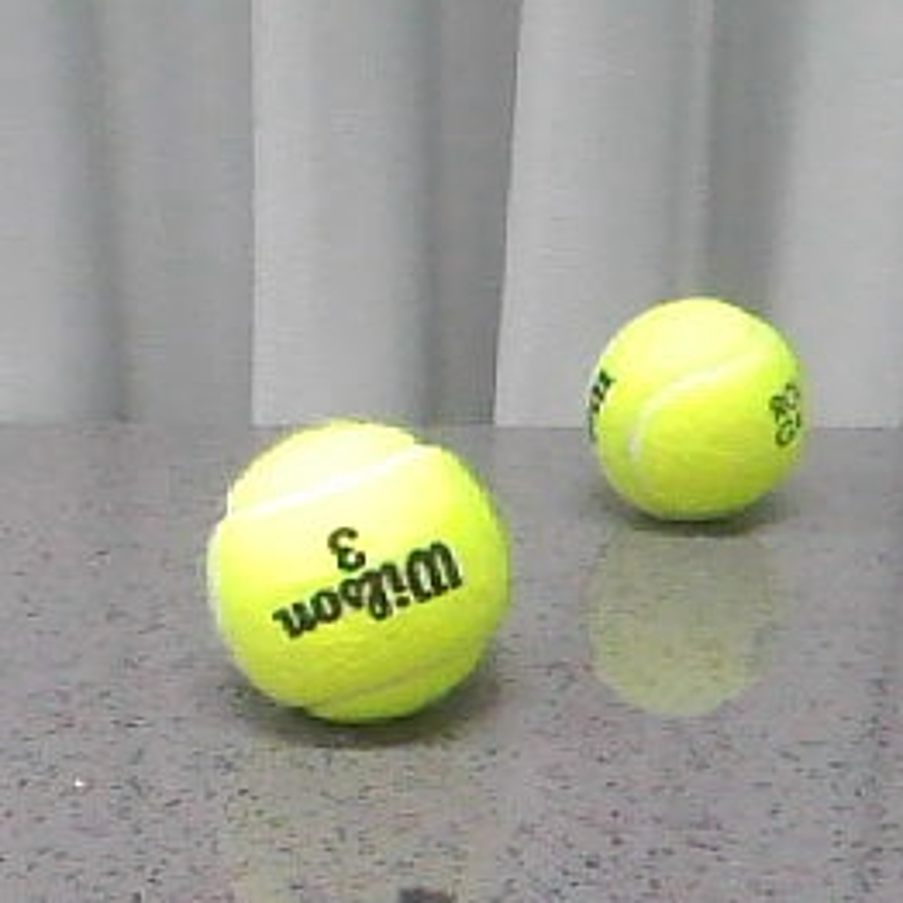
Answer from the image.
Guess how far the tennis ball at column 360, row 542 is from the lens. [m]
0.374 m.
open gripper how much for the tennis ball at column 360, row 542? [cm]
6.7 cm.
